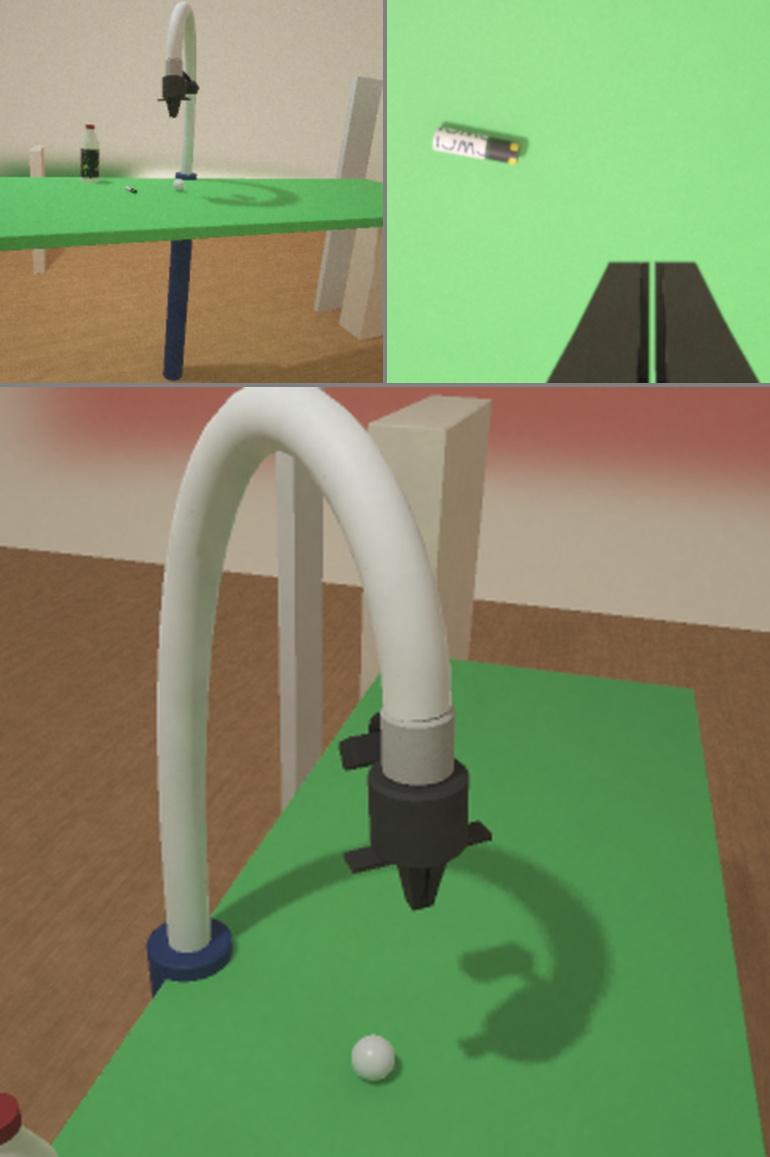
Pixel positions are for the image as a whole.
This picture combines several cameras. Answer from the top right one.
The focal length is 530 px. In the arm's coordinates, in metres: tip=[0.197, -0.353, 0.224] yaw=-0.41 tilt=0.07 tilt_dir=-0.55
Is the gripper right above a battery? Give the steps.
Battery: at (475, 145)
Spot straight below the gripper: (623, 22)
Gap right in the image ≈ -0.093 m
Gap up in the image ≈ -0.065 m
Image right, in the arm's axes = (cos(yaw), sin(yaw)) = (cos(-0.41), sin(-0.41)) = (0.917, -0.399)
Image up, in the arm's axes = (-sin(yaw), cos(yaw)) = (0.399, 0.917)
Move = gap right * image right + gap up * image up = -0.093 * (0.917, -0.399) + (-0.065) * (0.399, 0.917) = (-0.111, -0.022) m
New position = tip + move = (0.197, -0.353) + (-0.111, -0.022) = (0.086, -0.375) m
Length of the move = sqrt((-0.111)^2 + (-0.022)^2) = 0.113 m
Lined up (within 0.02 m)? 0.113 >= 0.02, so no
